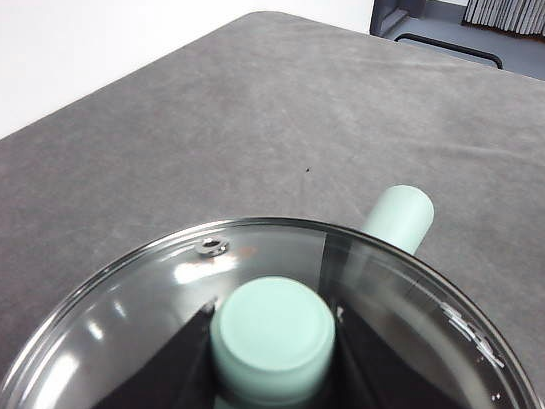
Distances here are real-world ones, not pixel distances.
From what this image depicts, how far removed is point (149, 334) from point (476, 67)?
2.137 ft

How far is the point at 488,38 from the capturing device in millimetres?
2887

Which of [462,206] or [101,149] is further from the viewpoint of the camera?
[101,149]

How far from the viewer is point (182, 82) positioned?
0.588 m

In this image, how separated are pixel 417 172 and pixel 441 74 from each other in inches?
9.54

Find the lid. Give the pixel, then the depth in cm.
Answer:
[147, 316], 16.8 cm

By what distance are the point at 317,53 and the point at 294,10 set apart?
298 mm

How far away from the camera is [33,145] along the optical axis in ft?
1.548

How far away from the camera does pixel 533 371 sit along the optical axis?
1.013ft

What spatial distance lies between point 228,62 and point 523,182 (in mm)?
402

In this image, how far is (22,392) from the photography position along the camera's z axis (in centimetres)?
14.0

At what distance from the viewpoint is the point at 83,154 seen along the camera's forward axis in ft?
1.522

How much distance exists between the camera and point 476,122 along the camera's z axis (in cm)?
54.7

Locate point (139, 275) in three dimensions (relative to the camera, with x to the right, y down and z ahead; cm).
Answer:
(-5.1, 2.7, 17.5)

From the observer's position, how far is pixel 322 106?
22.07 inches

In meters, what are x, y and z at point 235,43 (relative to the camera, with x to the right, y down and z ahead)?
(-0.056, -0.242, 0.686)

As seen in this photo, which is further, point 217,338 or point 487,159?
point 487,159

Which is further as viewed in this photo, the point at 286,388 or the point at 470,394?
the point at 470,394
